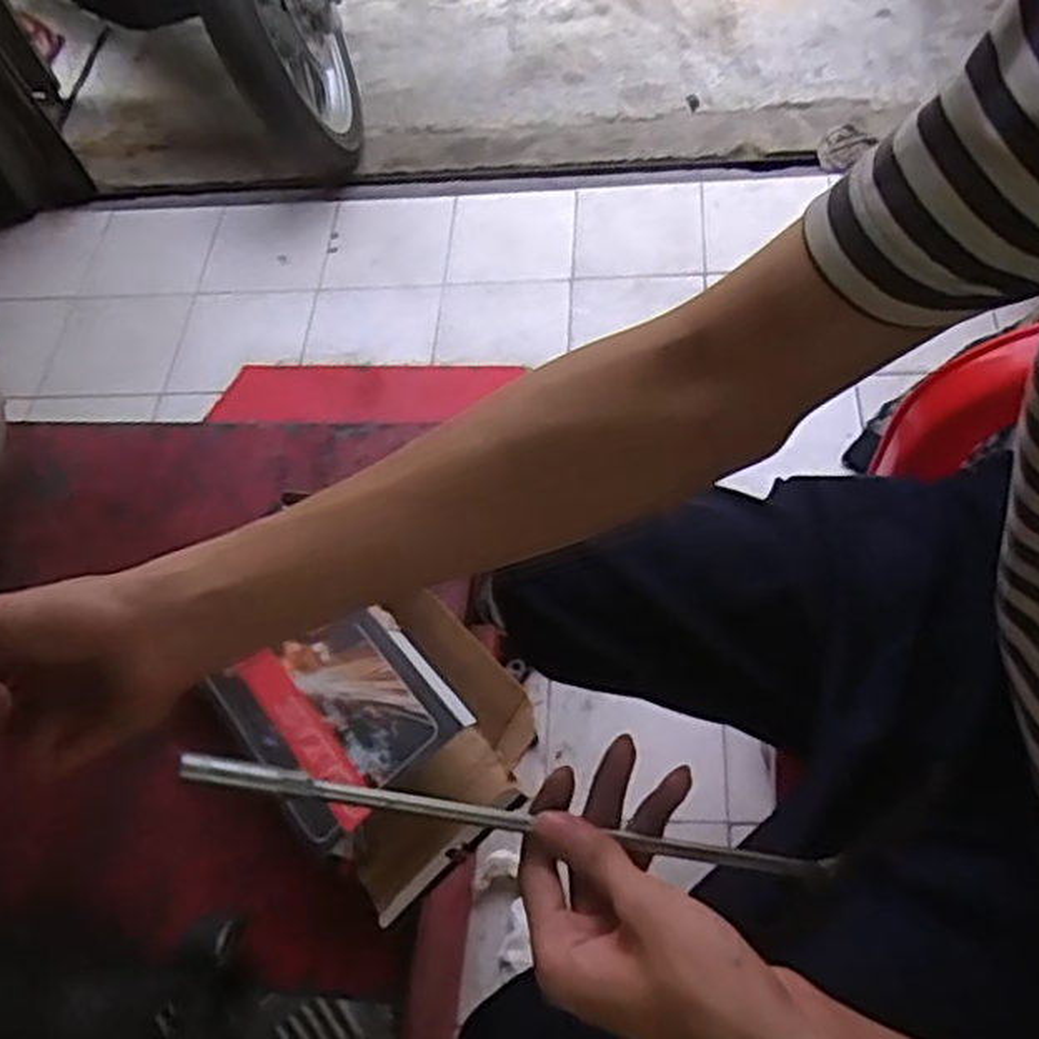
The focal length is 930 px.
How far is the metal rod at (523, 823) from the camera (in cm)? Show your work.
Edge pixels: (180, 765), (834, 873)
True span ≈ 27.3 cm
Span in pixels = √((834 − 180)² + (873 − 765)²) = 663 px
Distance from the camera = focal length × true span ÷ span in pixels = 930 × 27.3 ÷ 663 = 38.3 cm
